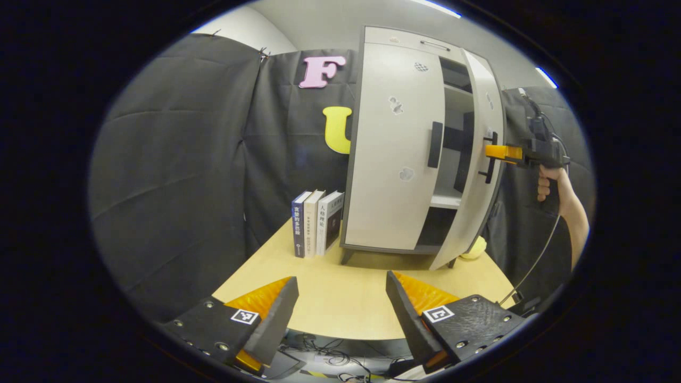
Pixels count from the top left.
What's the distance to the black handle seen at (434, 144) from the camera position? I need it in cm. It's 38.7 centimeters away.
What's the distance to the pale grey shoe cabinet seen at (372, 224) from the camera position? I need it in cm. It's 51.8 centimeters away.
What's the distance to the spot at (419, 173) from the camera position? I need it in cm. It's 45.1 centimeters away.
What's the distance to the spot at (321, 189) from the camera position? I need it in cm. It's 96.6 centimeters away.
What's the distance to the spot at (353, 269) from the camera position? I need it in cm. It's 57.8 centimeters away.
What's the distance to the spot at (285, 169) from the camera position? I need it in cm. It's 95.4 centimeters away.
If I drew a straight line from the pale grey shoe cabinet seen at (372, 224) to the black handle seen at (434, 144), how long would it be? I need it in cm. I get 32.6 centimeters.
